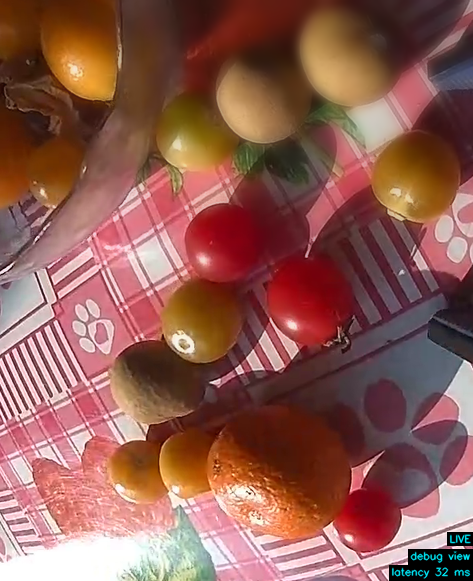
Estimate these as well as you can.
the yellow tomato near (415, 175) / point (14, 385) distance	17.8 centimetres
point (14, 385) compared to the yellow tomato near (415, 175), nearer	The yellow tomato near (415, 175)
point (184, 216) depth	14.9 centimetres
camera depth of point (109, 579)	19.8 centimetres
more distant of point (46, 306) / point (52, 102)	Point (46, 306)
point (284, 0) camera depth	12.6 centimetres
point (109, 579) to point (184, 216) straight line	17.3 centimetres
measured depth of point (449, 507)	13.1 centimetres
